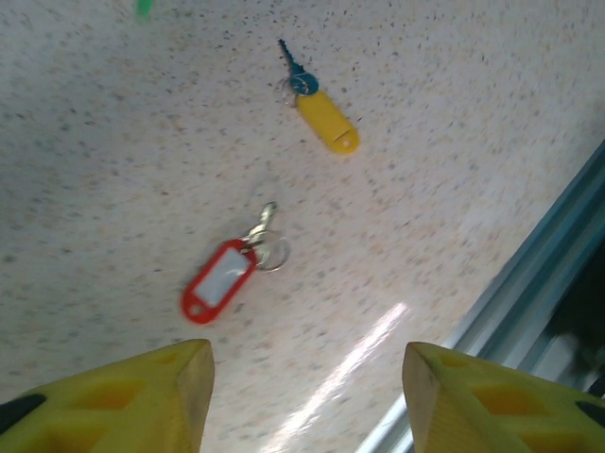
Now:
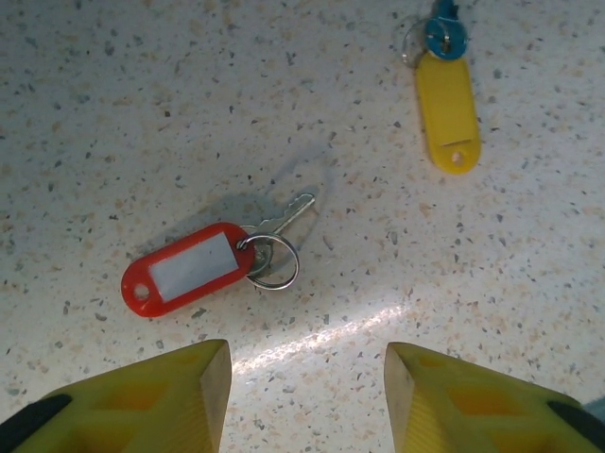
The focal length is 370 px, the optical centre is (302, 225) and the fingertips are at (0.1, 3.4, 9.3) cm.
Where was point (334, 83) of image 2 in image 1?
[254, 134]
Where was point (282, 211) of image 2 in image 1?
[260, 220]
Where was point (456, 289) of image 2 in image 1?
[391, 219]
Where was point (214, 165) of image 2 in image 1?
[206, 211]
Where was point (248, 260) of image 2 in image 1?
[252, 258]
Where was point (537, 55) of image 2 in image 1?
[360, 71]
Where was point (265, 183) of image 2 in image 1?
[241, 208]
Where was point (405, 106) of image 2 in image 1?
[301, 129]
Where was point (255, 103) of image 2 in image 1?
[214, 164]
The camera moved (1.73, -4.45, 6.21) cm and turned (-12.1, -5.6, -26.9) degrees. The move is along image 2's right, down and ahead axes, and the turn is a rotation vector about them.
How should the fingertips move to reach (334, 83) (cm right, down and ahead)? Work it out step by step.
Match in image 1: (254, 134)
Lens distortion: small
With the camera's turn undone = (254, 134) rotated by (12.1, 5.6, 26.9) degrees = (356, 44)
Disparity in y = 44 - 83 = -39 px
Pixels from centre = 44 - 225 = -181 px
Depth = (focal length * move down - pixels from centre * move ahead) / disparity = (370 * (-4.45) - (-181) * 6.21) / (-39) = (-1646.5 - (-1124.01)) / (-39) = -522.49 / (-39) = 13.4 cm
Right of the camera = (x - centre x) * depth / focal length = (334 - 302) * 13.4 / 370 = 1.2 cm
Down from the camera = (y - centre y) * depth / focal length = (83 - 225) * 13.4 / 370 = -5.1 cm
From the fingertips = (right, down, depth) - fingertips = (1.2, -5.1, 13.4) - (0.1, 3.4, 9.3) = (1.1, -8.5, 4.1) cm
Would the fingertips close on that exact spot? no
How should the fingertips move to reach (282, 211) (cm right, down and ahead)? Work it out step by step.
Match in image 1: (260, 220)
Lens distortion: small
With the camera's turn undone = (260, 220) rotated by (12.1, 5.6, 26.9) degrees = (320, 133)
Disparity in y = 133 - 211 = -78 px
Pixels from centre = 133 - 225 = -92 px
Depth = (focal length * move down - pixels from centre * move ahead) / disparity = (370 * (-4.45) - (-92) * 6.21) / (-78) = (-1646.5 - (-571.32)) / (-78) = -1075.18 / (-78) = 13.8 cm
Right of the camera = (x - centre x) * depth / focal length = (282 - 302) * 13.8 / 370 = -0.7 cm
Down from the camera = (y - centre y) * depth / focal length = (211 - 225) * 13.8 / 370 = -0.5 cm
From the fingertips = (right, down, depth) - fingertips = (-0.7, -0.5, 13.8) - (0.1, 3.4, 9.3) = (-0.8, -3.9, 4.5) cm
Would the fingertips close on that exact spot? no
